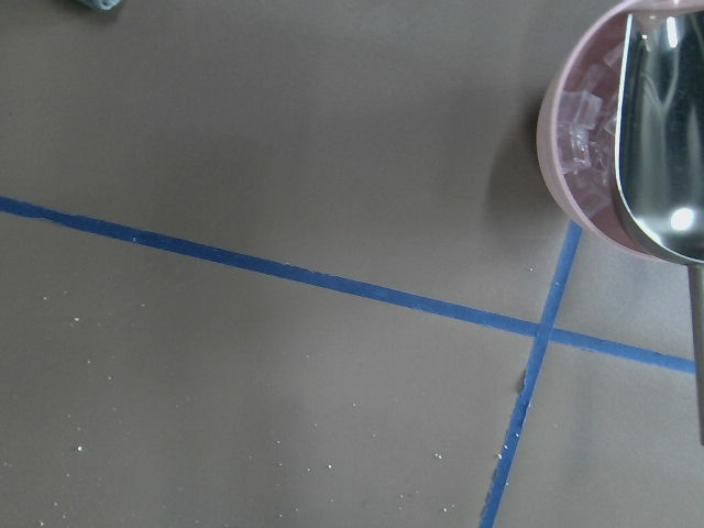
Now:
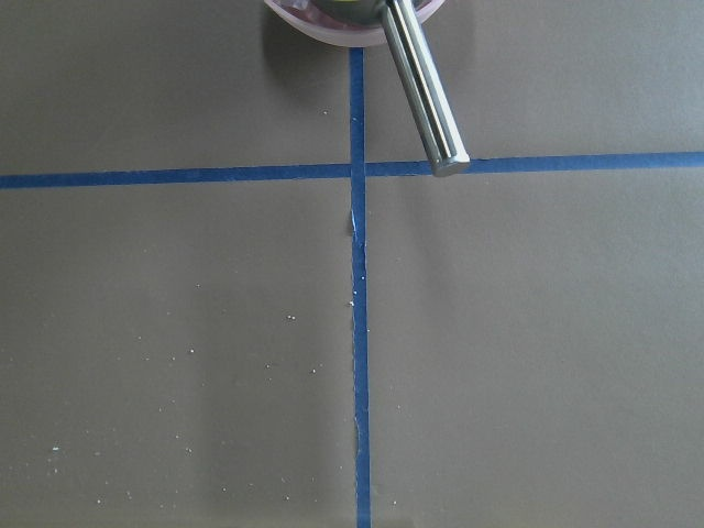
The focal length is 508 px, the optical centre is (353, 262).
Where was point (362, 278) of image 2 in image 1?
[516, 435]
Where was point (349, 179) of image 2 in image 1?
[532, 339]
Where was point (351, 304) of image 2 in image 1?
[498, 456]
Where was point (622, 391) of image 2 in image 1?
out of view
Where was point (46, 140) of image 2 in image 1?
[227, 211]
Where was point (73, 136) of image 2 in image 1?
[259, 216]
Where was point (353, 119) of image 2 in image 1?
[555, 282]
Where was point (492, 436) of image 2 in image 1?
out of view
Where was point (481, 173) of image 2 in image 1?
[653, 365]
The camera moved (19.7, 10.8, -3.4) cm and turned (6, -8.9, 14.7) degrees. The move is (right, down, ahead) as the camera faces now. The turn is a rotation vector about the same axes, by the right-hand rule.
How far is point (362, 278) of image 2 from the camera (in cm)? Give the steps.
In image 1: (516, 435)
Lens distortion: small
Corrected for the turn = (516, 435) rotated by (-6, 8.9, -14.7) degrees = (668, 448)
Shift in x = 668 − 362 = 306 px
Pixels from centre = 668 − 353 = 315 px
Depth = (focal length × move right − pixels from centre × move ahead) / shift = (508 × 19.7 − 315 × (-3.4)) / 306 = (10007.6 − (-1071)) / 306 = 11078.6 / 306 = 36.2 cm
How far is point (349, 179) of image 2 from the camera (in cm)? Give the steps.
In image 1: (532, 339)
Lens distortion: small
Corrected for the turn = (532, 339) rotated by (-6, 8.9, -14.7) degrees = (653, 338)
Shift in x = 653 − 349 = 304 px
Pixels from centre = 653 − 353 = 300 px
Depth = (focal length × move right − pixels from centre × move ahead) / shift = (508 × 19.7 − 300 × (-3.4)) / 304 = (10007.6 − (-1020)) / 304 = 11027.6 / 304 = 36.3 cm
